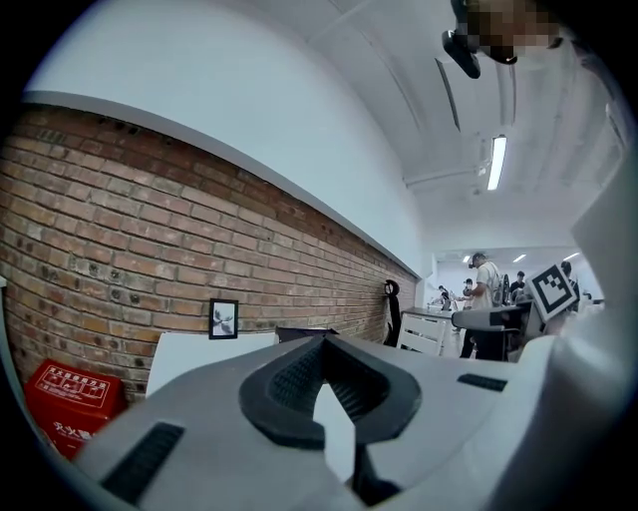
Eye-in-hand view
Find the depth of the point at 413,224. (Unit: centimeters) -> The depth is 234.9 centimeters.
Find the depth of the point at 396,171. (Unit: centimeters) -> The depth is 184.3 centimeters.
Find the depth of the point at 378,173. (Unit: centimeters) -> The depth is 132.0 centimeters.
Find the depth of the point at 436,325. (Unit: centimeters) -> The depth is 80.3 centimeters.
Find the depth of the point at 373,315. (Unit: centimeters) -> The depth is 141.6 centimeters.
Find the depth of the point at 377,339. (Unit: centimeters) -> The depth is 149.9 centimeters.
